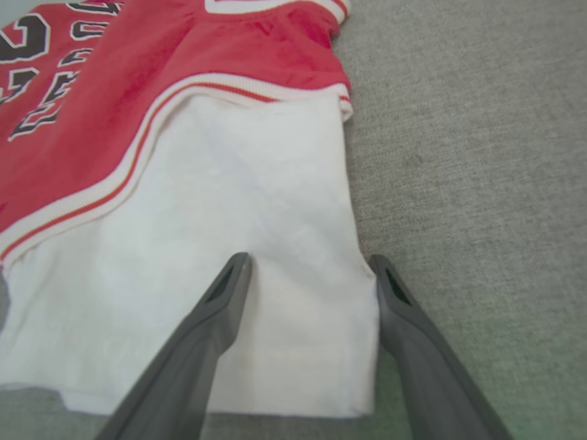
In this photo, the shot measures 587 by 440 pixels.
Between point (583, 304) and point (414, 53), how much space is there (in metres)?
0.11

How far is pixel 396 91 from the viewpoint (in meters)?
0.12

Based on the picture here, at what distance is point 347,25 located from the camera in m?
0.14

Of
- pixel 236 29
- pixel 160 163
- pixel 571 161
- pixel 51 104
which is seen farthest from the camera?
pixel 51 104

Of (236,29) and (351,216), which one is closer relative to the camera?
(351,216)

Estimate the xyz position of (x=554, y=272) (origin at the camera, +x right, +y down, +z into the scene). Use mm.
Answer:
(68, 14, 74)

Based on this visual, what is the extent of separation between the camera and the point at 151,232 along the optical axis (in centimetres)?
11.3

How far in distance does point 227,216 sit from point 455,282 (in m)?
0.07

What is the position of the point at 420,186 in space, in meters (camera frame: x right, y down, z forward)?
(0.041, -0.011, 0.096)

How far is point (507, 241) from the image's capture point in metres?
0.08

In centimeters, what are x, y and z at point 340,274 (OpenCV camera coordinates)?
(1.4, 1.7, 9.1)

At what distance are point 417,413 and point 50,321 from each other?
117 mm

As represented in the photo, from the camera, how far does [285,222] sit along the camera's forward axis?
0.10 m

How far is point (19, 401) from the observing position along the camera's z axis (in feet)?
0.35

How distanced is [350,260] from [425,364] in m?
0.04

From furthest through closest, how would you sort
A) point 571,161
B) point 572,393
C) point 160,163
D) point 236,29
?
point 236,29, point 160,163, point 571,161, point 572,393

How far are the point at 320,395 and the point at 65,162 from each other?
134 millimetres

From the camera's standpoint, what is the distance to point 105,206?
0.402ft

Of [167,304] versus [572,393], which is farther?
[167,304]

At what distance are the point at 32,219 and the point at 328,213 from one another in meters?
0.12

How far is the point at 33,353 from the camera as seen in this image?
3.95 inches

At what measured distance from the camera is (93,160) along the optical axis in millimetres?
131

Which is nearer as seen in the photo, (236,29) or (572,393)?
(572,393)
